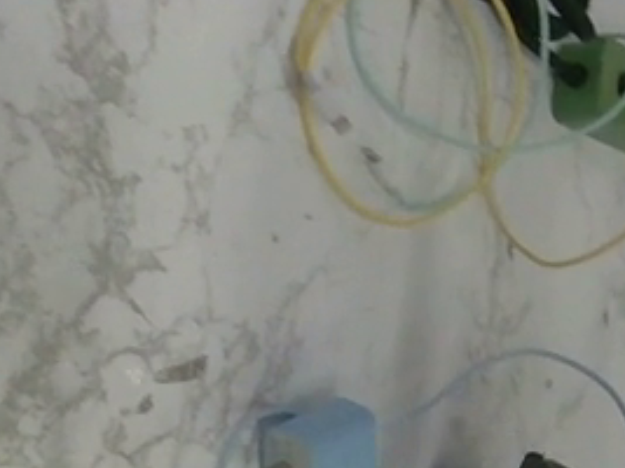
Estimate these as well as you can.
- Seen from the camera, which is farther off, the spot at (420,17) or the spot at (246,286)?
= spot at (420,17)
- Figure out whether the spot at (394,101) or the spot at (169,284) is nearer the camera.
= spot at (169,284)
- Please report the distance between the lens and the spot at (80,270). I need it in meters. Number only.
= 0.319
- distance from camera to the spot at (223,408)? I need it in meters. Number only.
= 0.366
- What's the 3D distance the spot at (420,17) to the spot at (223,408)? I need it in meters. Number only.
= 0.217
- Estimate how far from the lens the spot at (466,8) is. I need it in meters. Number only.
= 0.491
